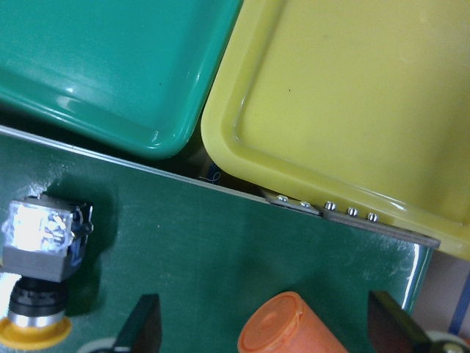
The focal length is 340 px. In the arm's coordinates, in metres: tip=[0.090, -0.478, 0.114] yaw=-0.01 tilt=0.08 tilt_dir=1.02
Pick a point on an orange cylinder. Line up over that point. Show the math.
Orange cylinder: pixel (284, 326)
Going straight down, the gripper lands at: (252, 267)
Error right in the image ≈ 0.013 m
Error up in the image ≈ -0.021 m
Image right, in the arm's axes = (cos(yaw), sin(yaw)) = (cos(-0.01), sin(-0.01)) = (1.000, -0.010)
Image up, in the arm's axes = (-sin(yaw), cos(yaw)) = (0.010, 1.000)
Move = error right × image right + error up × image up = 0.013 × (1.000, -0.010) + (-0.021) × (0.010, 1.000) = (0.013, -0.021) m
Target = tip + move = (0.090, -0.478) + (0.013, -0.021) = (0.103, -0.499) m
Length of the move = √(0.013² + (-0.021)²) = 0.025 m
Lined up already (within 0.02 m)? 0.025 ≥ 0.02, so no
